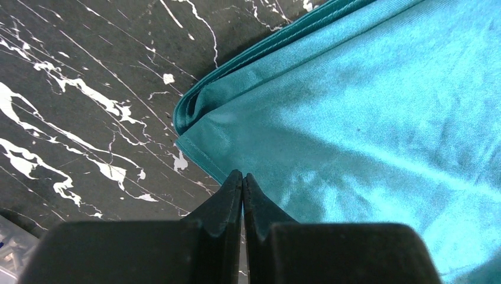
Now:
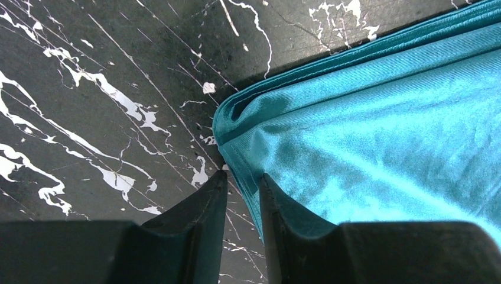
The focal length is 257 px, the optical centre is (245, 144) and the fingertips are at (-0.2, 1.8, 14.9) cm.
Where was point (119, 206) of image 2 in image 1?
[118, 195]
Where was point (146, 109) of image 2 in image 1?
[121, 105]
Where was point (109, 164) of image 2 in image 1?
[102, 157]
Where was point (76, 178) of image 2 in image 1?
[79, 173]
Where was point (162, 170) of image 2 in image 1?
[147, 158]
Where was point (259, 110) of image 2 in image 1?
[208, 101]
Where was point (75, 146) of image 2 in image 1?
[73, 144]
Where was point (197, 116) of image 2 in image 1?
[164, 105]
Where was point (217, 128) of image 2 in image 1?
[177, 125]
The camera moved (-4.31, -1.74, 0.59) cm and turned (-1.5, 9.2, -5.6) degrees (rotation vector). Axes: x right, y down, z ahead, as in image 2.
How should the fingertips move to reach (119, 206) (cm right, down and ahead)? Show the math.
In image 1: (118, 195)
Lens distortion: small
With the camera's turn undone = (118, 195) rotated by (1.5, -9.2, 5.6) degrees = (58, 177)
Shift in x = 58 - 119 = -61 px
Pixels from centre = 58 - 245 = -187 px
Depth = (focal length × move right - pixels from centre × move ahead) / shift = (257 × (-4.31) - (-187) × 0.59) / (-61) = (-1107.67 - (-110.33)) / (-61) = -997.34 / (-61) = 16.3 cm
Right of the camera ≈ -8.2 cm
Down from the camera ≈ 4.0 cm
From the fingertips = (right, down, depth) - fingertips = (-8.2, 4.0, 16.3) - (-0.2, 1.8, 14.9) = (-8.0, 2.2, 1.4) cm
Is that point where the fingertips would close? no
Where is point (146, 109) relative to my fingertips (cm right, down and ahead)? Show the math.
In image 1: (121, 105)
Lens distortion: small
With the camera's turn undone = (121, 105) rotated by (1.5, -9.2, 5.6) degrees = (70, 79)
Shift in x = 70 - 146 = -76 px
Pixels from centre = 70 - 245 = -175 px
Depth = (focal length × move right - pixels from centre × move ahead) / shift = (257 × (-4.31) - (-175) × 0.59) / (-76) = (-1107.67 - (-103.25)) / (-76) = -1004.42 / (-76) = 13.2 cm
Right of the camera = (x - centre x) × depth / focal length = (146 - 245) × 13.2 / 257 = -5.1 cm
Down from the camera = (y - centre y) × depth / focal length = (109 - 144) × 13.2 / 257 = -1.8 cm
From the fingertips = (right, down, depth) - fingertips = (-5.1, -1.8, 13.2) - (-0.2, 1.8, 14.9) = (-4.9, -3.6, -1.7) cm
Is that point where the fingertips would close? no
